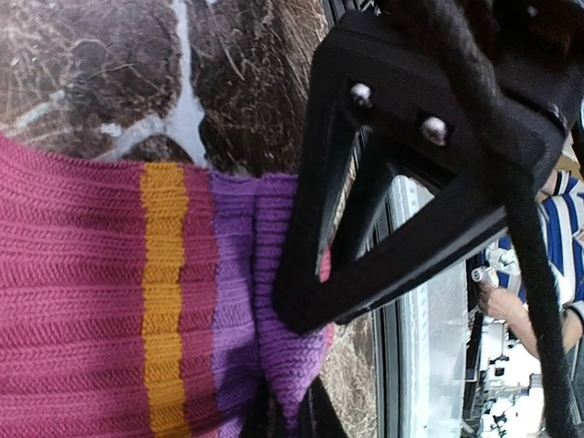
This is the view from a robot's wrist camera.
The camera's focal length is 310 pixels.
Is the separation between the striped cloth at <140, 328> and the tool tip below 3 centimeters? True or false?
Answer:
False
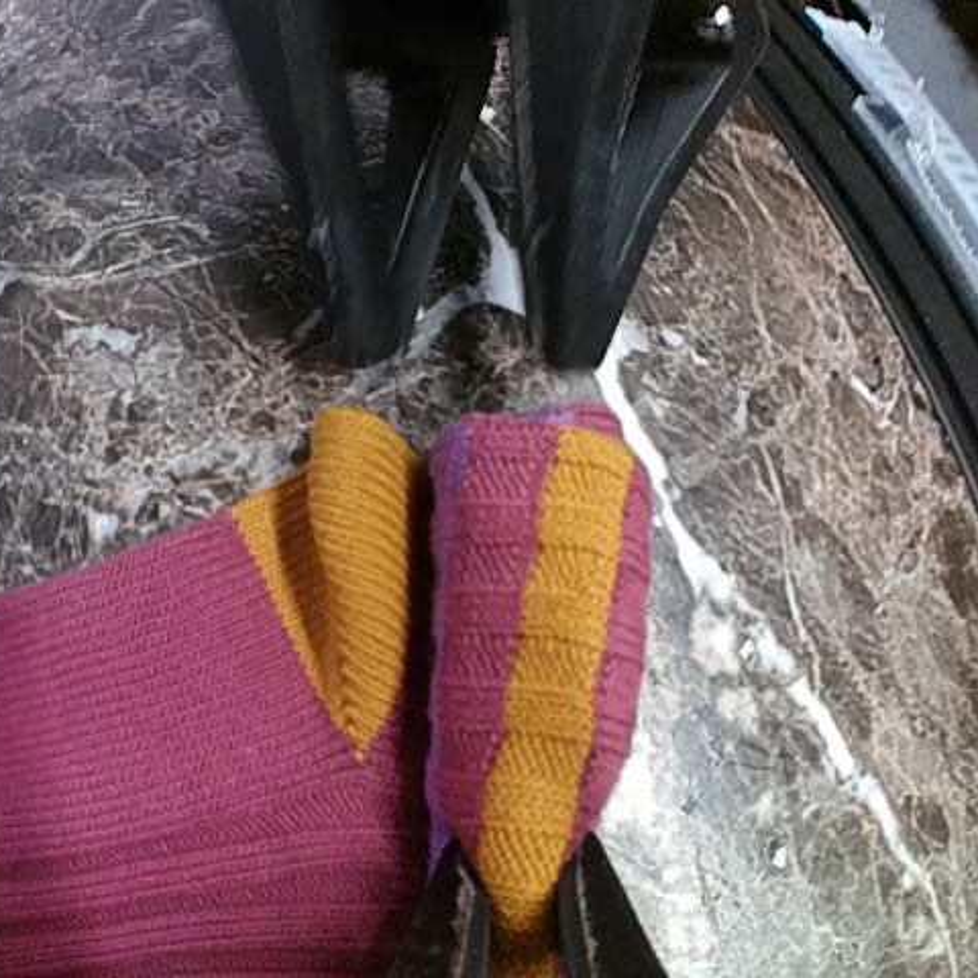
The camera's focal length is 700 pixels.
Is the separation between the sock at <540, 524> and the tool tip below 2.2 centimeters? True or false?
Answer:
False
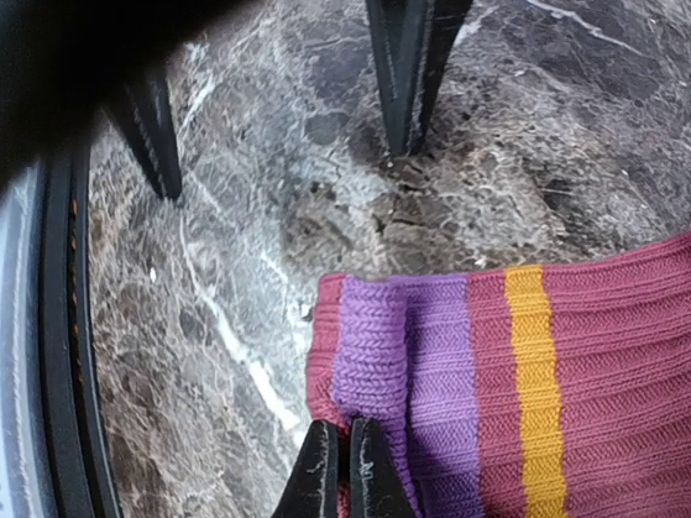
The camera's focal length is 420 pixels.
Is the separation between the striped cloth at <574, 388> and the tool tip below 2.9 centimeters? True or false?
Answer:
False
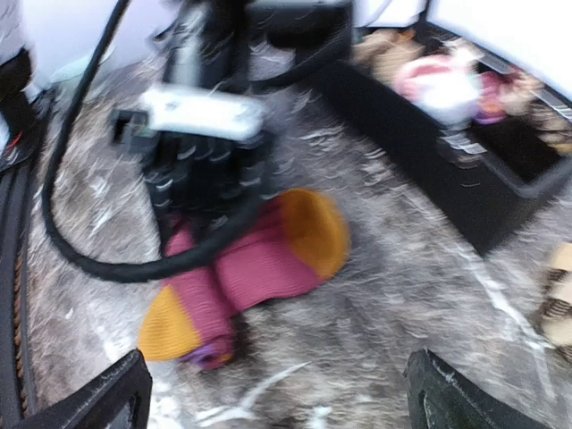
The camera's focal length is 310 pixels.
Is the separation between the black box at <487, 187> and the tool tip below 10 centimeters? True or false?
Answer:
False
